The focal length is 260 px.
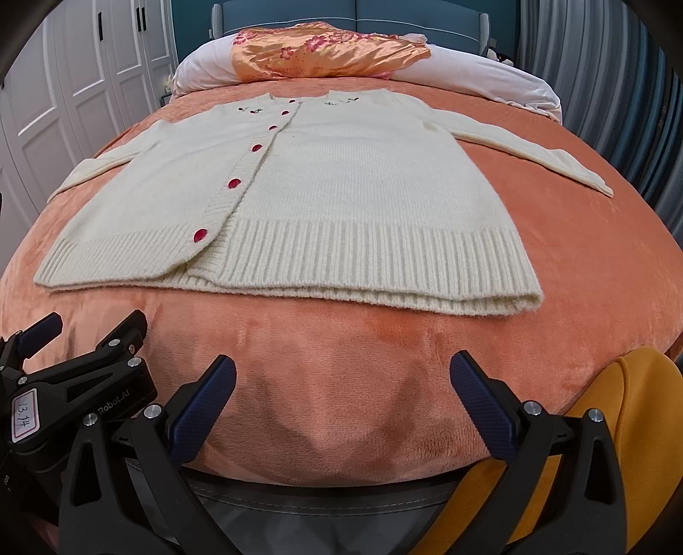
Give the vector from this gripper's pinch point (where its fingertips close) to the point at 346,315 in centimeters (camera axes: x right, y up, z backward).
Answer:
(0.2, 1.5, -1.8)

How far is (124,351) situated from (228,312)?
0.227ft

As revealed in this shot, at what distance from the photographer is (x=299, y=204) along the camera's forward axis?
198mm

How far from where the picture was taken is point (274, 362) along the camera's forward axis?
129mm

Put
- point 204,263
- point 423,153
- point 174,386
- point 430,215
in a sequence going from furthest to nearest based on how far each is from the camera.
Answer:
point 423,153, point 430,215, point 204,263, point 174,386

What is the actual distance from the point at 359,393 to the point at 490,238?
0.14 meters

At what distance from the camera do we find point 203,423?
7.1 cm

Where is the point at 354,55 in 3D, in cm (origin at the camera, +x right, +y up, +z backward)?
(4.6, 76.9, -67.2)

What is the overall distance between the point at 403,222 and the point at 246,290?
116mm

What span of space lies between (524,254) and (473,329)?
6.6 cm

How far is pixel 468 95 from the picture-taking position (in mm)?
684

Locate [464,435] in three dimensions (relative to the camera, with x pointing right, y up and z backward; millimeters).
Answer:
(61, -79, -103)

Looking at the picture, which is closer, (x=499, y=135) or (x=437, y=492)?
(x=437, y=492)

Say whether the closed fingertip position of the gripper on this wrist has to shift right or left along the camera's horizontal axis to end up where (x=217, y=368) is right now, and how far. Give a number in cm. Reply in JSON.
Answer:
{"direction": "left", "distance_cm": 4.9}

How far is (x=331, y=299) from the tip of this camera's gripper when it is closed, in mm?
34

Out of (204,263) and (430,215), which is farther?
(430,215)

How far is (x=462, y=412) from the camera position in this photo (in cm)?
11.0

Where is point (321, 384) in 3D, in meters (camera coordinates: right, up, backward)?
(-0.010, -0.053, -0.123)

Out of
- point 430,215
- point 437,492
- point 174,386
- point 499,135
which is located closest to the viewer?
point 437,492

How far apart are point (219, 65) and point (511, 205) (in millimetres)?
1113

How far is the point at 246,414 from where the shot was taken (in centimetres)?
11.1

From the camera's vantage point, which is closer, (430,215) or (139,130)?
(430,215)

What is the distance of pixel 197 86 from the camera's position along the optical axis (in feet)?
2.52

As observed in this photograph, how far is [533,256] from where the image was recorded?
17.8 cm

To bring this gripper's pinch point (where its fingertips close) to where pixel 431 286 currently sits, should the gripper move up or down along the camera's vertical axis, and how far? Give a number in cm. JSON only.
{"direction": "up", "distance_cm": 3.1}

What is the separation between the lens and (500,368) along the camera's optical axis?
0.12m

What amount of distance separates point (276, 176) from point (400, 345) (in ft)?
0.60
